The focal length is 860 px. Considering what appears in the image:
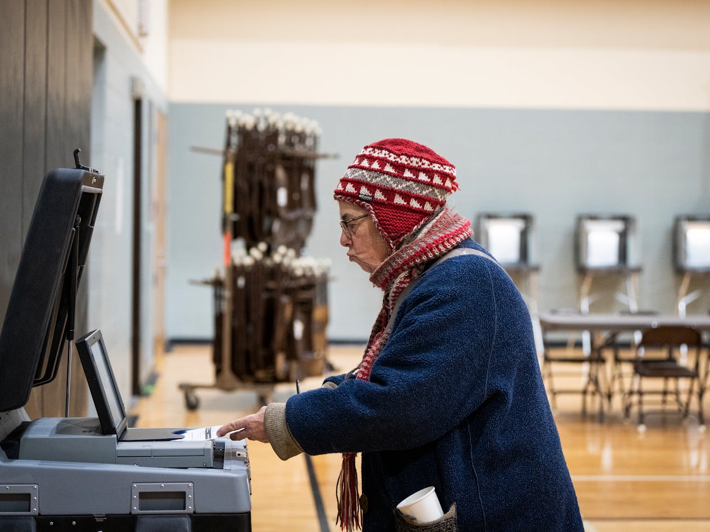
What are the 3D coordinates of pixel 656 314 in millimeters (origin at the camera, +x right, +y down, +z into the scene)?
(2748, 440, 7843)

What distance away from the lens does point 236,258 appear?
6184 millimetres

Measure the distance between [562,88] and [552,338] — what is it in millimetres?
3095

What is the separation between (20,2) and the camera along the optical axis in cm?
253

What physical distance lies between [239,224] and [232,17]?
16.3 ft

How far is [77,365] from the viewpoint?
134 inches

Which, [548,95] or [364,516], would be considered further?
[548,95]

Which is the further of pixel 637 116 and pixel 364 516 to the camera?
pixel 637 116

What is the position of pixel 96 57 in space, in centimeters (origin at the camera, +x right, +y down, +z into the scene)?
(-153, -124, 509)

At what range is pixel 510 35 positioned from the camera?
10617mm

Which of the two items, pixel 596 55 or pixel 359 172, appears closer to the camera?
pixel 359 172

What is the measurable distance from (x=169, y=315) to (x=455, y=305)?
360 inches

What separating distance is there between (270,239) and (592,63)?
614 cm

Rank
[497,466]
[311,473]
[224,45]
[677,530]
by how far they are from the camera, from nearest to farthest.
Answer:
[497,466] < [677,530] < [311,473] < [224,45]

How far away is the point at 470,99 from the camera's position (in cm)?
1058

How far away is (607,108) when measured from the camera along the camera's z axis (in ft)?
35.0

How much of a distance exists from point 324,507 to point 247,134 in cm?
297

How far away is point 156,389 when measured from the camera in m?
7.41

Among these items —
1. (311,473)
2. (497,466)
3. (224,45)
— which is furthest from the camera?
(224,45)

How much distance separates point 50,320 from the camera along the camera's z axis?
1562 millimetres

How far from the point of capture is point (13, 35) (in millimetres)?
2469

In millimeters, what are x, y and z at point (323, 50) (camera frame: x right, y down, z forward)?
(-381, -2618, 10422)

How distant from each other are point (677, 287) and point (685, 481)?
6233 mm
